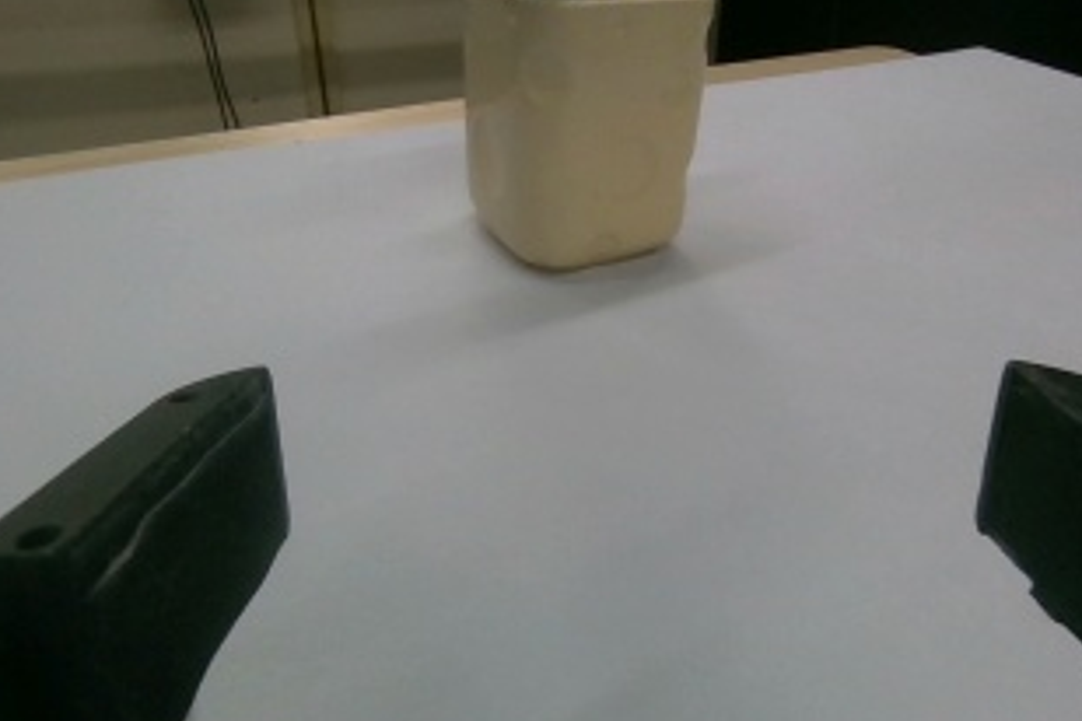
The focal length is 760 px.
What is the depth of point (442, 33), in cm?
154.6
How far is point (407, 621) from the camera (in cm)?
18.7
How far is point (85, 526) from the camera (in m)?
0.061
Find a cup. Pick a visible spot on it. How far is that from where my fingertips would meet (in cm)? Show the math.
Where the fingertips would meet: at (622, 396), depth ≈ 11.4 cm
Cup: at (586, 64), depth ≈ 26.8 cm
Forward = object depth − fingertip depth = 26.8 − 11.4 = 15.4 cm
Right of the fingertips ≈ 0.0 cm
Down from the fingertips ≈ -10.7 cm
Distance = √(forward² + right² + down²) = √(15.4² + 0.0² + (-10.7)²) = 18.8 cm
